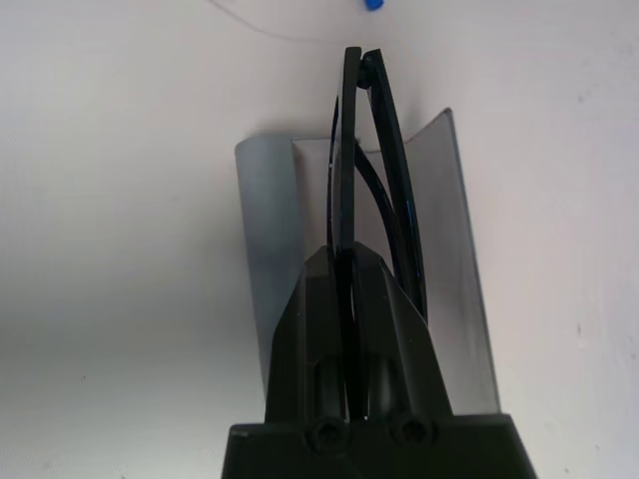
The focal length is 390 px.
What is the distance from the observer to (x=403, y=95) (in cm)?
21.5

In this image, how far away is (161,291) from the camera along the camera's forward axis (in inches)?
6.38

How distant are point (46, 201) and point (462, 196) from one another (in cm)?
17.1

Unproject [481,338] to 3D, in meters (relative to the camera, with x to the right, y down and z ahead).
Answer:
(0.069, 0.041, 0.161)

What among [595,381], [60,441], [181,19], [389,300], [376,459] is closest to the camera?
[376,459]

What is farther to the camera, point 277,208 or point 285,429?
point 277,208

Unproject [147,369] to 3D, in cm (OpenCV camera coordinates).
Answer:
(-6.7, 5.2, 15.6)

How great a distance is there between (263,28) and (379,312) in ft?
0.543

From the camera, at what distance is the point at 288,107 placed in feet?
0.633

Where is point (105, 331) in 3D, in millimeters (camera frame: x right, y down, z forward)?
(-82, 36, 153)

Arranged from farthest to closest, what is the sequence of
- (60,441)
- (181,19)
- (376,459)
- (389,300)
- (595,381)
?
(595,381) → (181,19) → (60,441) → (389,300) → (376,459)

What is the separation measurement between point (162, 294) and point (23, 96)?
3.89 inches

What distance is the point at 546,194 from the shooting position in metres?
0.234

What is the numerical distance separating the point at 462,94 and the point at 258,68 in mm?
119

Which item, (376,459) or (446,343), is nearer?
(376,459)

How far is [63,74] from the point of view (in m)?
0.164

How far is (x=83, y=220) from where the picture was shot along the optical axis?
0.157 meters

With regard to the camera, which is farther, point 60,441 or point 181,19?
point 181,19

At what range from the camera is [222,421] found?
161 mm

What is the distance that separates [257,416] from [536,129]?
0.228m

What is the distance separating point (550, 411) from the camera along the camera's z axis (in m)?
0.211

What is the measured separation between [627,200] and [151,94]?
0.954 feet

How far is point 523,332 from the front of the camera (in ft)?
0.702
